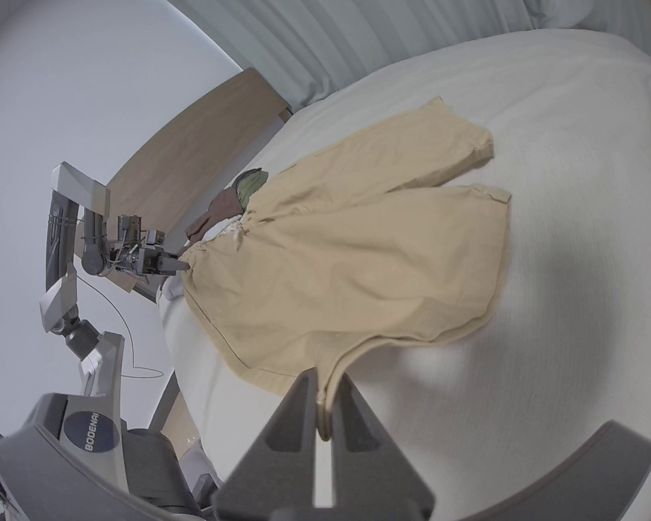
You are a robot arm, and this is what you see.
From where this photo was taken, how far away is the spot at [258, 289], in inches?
Around 10.2 in.

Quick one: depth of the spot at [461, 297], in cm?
Its depth is about 11.7 cm.

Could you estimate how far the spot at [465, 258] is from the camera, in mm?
The depth is 126 mm.

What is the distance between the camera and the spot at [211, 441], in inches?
It's roughly 7.1 in from the lens.

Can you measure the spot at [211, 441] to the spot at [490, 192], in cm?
About 38.2 cm.

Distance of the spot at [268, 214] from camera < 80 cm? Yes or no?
yes

